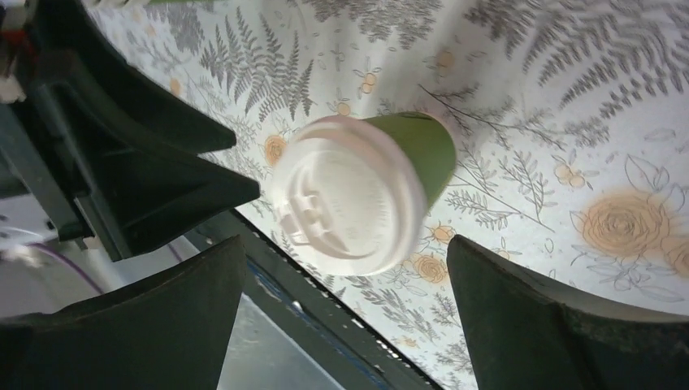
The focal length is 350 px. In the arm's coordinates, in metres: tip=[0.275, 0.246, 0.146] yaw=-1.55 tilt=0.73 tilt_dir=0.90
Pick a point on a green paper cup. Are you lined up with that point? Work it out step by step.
Green paper cup: at (362, 172)
Spot straight below the gripper: (378, 217)
Gap right in the image ~ -0.010 m
Gap up in the image ~ 0.021 m
Image right, in the arm's axes = (cos(yaw), sin(yaw)) = (cos(-1.55), sin(-1.55)) = (0.021, -1.000)
Image up, in the arm's axes = (-sin(yaw), cos(yaw)) = (1.000, 0.021)
Move = gap right * image right + gap up * image up = -0.010 * (0.021, -1.000) + 0.021 * (1.000, 0.021) = (0.021, 0.010) m
Goal = tip + move = (0.275, 0.246) + (0.021, 0.010) = (0.296, 0.256) m
Distance to move = sqrt(0.021**2 + 0.010**2) = 0.023 m
Lined up (within 0.02 m)? 0.023 >= 0.02, so no
